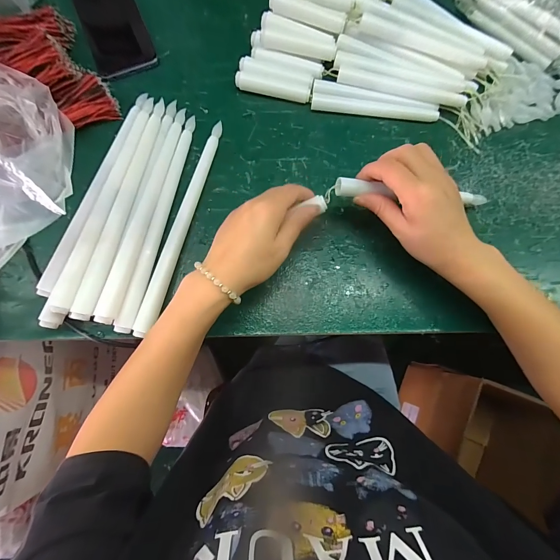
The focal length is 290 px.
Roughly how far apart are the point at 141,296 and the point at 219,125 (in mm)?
215

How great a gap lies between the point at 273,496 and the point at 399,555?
100 mm

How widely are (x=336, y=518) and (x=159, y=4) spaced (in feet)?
1.949

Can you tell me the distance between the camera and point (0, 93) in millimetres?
257

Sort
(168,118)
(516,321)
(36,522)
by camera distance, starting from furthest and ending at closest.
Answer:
(168,118) → (516,321) → (36,522)

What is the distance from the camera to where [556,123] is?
1.145ft

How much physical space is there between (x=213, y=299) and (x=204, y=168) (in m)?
0.175

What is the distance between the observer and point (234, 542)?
0.639ft

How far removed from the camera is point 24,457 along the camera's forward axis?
0.490 meters

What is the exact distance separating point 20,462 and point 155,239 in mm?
477

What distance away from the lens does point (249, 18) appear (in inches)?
15.07

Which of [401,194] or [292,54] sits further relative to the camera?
[292,54]

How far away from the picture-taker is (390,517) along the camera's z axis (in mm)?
221

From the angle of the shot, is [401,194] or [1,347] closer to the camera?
[401,194]

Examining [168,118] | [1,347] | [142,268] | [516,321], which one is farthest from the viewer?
[1,347]

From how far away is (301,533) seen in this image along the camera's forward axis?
207mm

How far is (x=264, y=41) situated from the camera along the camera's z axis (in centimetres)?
34.2

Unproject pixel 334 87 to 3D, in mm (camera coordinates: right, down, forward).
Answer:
(64, -224, 345)

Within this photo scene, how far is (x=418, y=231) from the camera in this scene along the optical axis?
0.261 m

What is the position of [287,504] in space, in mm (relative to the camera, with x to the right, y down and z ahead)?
(6, 184, 235)

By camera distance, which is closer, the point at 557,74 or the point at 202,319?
the point at 202,319

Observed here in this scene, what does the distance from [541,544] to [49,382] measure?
686 mm

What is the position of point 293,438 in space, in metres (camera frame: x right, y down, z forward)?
(0.018, 0.196, 0.357)
